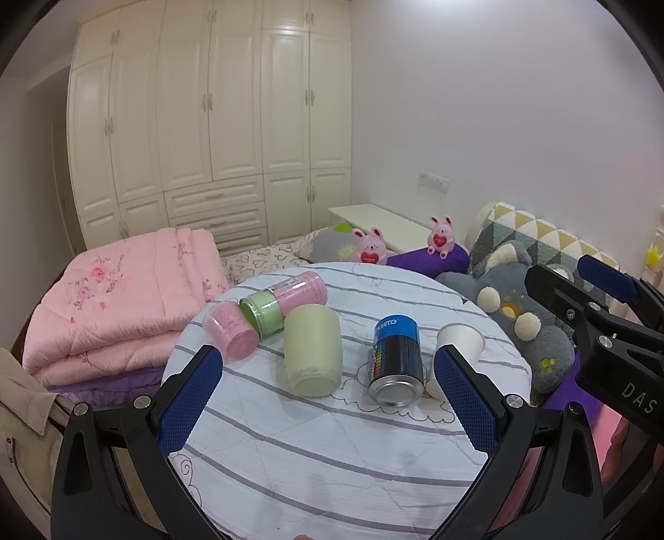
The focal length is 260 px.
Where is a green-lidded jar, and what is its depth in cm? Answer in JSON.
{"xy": [259, 308], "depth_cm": 35.1}
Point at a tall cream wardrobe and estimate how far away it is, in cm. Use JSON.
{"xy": [208, 115], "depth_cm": 141.2}
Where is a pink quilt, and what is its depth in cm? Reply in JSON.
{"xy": [116, 314], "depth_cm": 60.2}
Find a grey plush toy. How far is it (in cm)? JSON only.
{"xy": [496, 287], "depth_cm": 73.6}
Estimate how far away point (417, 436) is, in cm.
22.9
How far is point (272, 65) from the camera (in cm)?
140.2
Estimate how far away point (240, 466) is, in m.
0.196
